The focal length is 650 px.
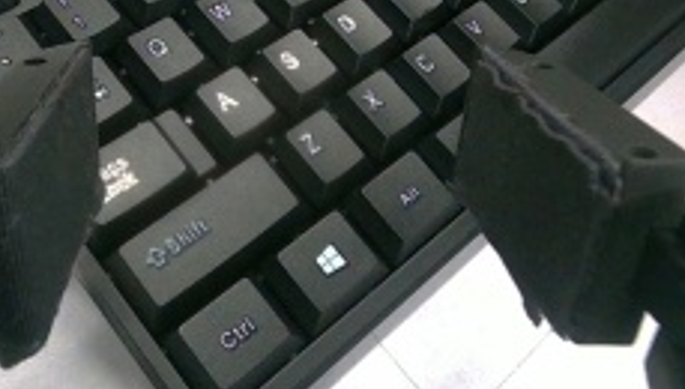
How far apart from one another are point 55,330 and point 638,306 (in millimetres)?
103

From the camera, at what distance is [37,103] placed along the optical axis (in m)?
0.082

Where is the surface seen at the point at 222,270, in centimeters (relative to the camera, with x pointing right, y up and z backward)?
(-2.3, -1.5, -12.5)

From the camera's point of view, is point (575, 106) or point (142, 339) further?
point (142, 339)

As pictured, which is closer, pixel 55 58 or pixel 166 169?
pixel 55 58

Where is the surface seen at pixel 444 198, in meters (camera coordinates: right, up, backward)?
(0.021, -0.001, -0.146)

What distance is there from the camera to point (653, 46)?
0.190 meters

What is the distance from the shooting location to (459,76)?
0.159 meters

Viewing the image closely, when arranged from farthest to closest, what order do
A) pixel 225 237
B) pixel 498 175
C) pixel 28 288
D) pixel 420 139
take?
pixel 420 139, pixel 225 237, pixel 498 175, pixel 28 288

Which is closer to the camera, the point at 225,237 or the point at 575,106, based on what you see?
the point at 575,106

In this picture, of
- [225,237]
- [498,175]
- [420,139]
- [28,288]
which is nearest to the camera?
[28,288]

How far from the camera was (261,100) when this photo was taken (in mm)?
140

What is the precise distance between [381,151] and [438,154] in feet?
0.044

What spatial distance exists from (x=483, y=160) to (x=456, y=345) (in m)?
0.061

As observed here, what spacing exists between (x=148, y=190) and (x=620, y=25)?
0.439 feet

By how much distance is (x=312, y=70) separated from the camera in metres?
0.147

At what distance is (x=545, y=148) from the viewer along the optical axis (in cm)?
8.9

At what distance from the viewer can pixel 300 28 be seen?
156 mm

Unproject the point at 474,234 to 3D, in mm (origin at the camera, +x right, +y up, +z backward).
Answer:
(28, -8, -149)

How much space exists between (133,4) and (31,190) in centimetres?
8.0

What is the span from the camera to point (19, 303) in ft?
0.248

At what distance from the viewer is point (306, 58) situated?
0.483ft
